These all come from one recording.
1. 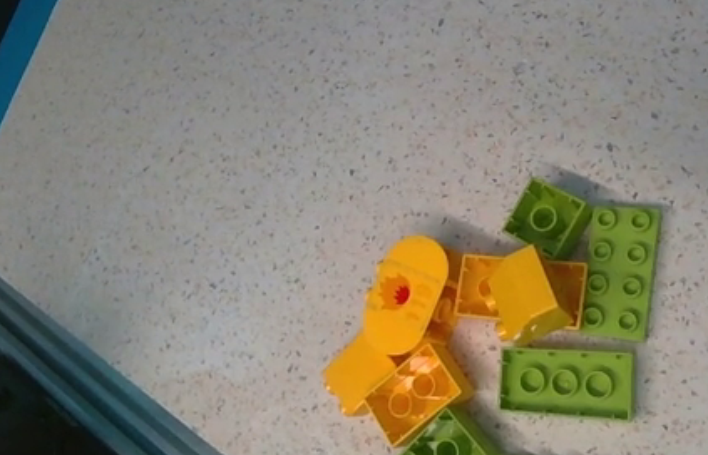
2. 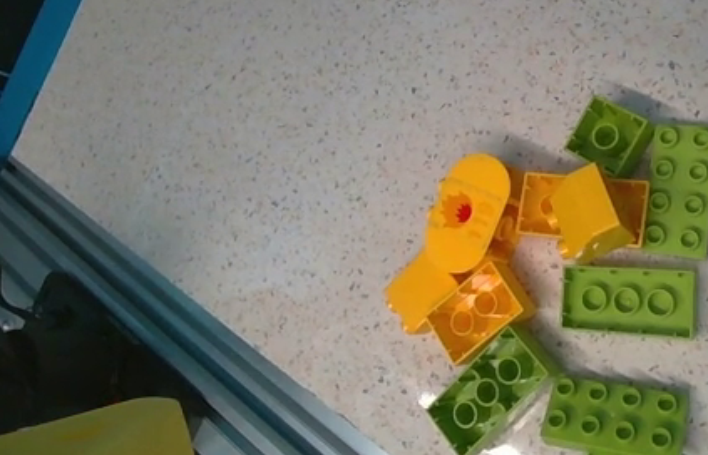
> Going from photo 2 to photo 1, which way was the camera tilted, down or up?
Up
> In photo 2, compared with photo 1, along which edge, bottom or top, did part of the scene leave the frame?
Top
